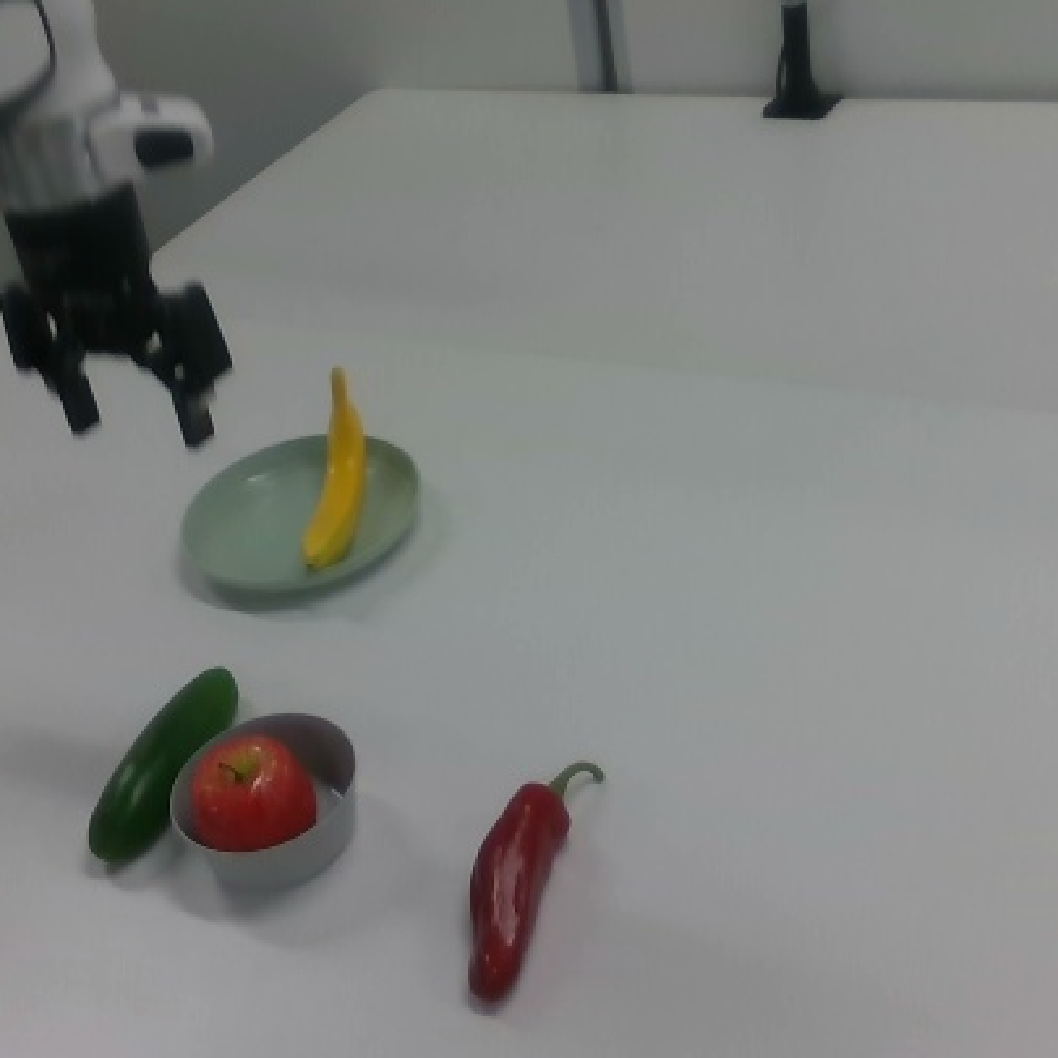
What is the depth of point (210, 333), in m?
0.929
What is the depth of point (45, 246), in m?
0.894
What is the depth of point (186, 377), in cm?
93.7
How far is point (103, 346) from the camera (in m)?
0.951
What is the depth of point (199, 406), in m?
0.950
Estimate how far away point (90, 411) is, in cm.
101.2
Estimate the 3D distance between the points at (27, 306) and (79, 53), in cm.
18.4
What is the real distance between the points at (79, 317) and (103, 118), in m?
0.131
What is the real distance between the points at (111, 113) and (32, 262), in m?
0.098
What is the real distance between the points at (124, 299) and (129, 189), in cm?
6.3
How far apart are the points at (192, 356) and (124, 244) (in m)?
0.075
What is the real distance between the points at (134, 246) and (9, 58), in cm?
15.5
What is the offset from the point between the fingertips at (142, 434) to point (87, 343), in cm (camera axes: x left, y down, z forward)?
2.5, -5.5, -3.7
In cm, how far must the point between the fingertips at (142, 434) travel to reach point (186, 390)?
7.1
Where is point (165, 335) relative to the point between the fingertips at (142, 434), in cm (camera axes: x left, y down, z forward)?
-2.2, -6.0, -3.8
